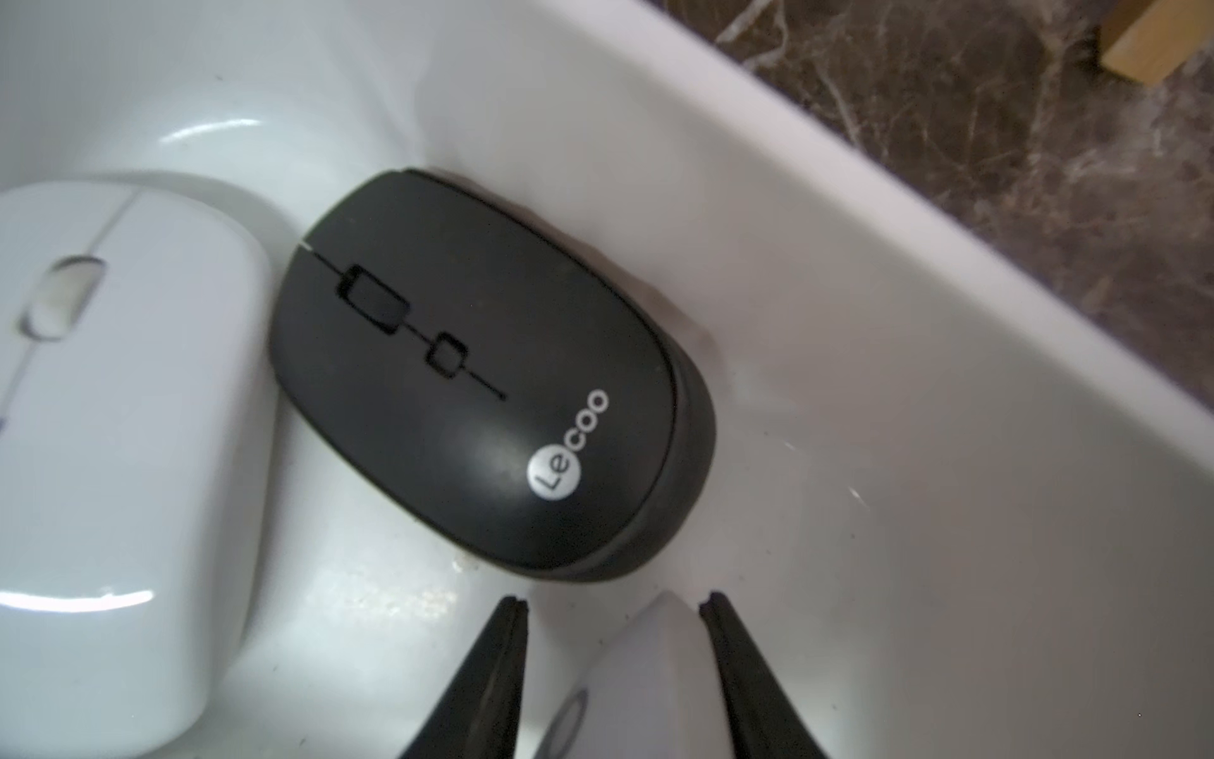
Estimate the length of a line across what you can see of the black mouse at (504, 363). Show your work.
Physical span ≈ 5.4 cm
Edges: (406, 509), (576, 257)
Apparent span = √((576 − 406)² + (509 − 257)²) = 304 px
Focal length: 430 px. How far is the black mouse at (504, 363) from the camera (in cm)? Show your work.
Distance = focal length × physical span / apparent span = 430 × 5.4 / 304 = 7.6 cm
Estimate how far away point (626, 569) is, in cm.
9.1
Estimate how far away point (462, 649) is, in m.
0.107
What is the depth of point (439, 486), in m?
0.078
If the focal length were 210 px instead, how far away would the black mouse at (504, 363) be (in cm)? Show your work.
Distance = focal length × physical span / apparent span = 210 × 5.4 / 304 = 3.7 cm
